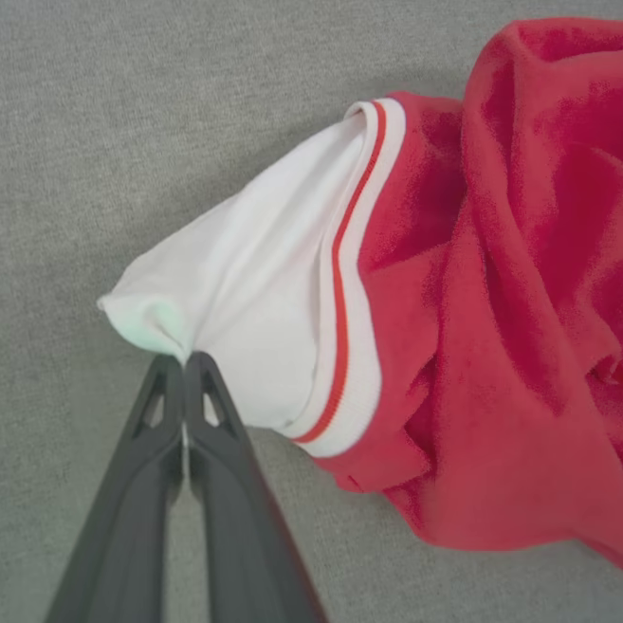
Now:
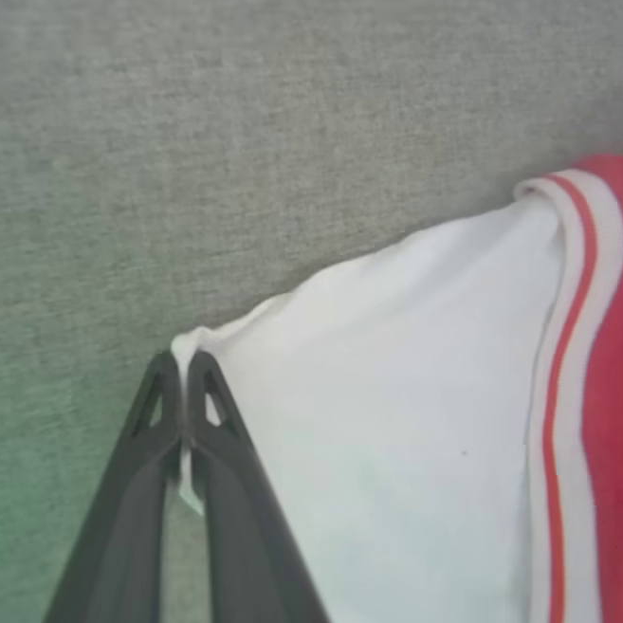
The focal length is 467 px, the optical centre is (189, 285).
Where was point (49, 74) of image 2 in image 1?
[149, 218]
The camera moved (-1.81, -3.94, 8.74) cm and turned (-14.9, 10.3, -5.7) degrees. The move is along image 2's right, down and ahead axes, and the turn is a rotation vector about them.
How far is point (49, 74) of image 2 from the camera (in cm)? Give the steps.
In image 1: (149, 218)
Lens distortion: small
Corrected for the turn = (149, 218) rotated by (14.9, -10.3, 5.7) degrees = (69, 73)
Shift in x = 69 - 49 = 20 px
Pixels from centre = 69 - 189 = -120 px
Depth = (focal length * move right - pixels from centre * move ahead) / shift = (467 * (-1.81) - (-120) * 8.74) / 20 = (-845.27 - (-1048.8)) / 20 = 203.53 / 20 = 10.2 cm
